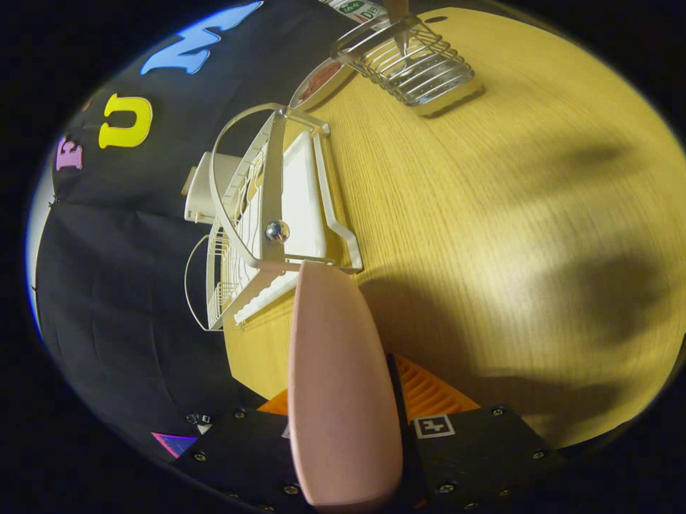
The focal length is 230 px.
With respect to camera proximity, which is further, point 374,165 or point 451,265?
point 374,165

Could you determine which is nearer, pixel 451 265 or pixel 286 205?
pixel 451 265

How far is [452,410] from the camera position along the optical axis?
0.068 m

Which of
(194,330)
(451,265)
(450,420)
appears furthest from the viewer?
(194,330)

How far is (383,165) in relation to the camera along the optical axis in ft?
0.633

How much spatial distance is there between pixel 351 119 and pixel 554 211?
0.853ft

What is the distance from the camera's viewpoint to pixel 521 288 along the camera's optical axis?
95 mm

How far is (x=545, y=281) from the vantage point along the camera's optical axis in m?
0.084

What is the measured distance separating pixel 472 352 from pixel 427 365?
0.113 ft

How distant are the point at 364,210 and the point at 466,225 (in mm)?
98

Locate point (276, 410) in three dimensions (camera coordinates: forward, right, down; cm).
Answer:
(7.8, -3.2, 7.5)

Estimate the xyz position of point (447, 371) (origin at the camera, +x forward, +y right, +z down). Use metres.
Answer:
(0.118, 0.063, 0.082)

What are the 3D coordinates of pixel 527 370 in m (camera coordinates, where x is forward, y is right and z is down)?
(0.080, 0.094, 0.068)

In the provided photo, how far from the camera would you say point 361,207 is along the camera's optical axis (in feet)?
0.678

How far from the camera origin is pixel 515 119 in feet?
0.320

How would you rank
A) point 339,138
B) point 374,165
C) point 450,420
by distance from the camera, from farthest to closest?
point 339,138 → point 374,165 → point 450,420

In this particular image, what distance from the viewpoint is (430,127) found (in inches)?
6.12

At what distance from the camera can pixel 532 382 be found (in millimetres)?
75

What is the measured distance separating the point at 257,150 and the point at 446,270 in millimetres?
325

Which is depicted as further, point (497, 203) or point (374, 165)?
point (374, 165)

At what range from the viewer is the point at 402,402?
7.8cm

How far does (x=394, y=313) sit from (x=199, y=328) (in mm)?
1106

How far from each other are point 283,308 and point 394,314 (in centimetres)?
18.6
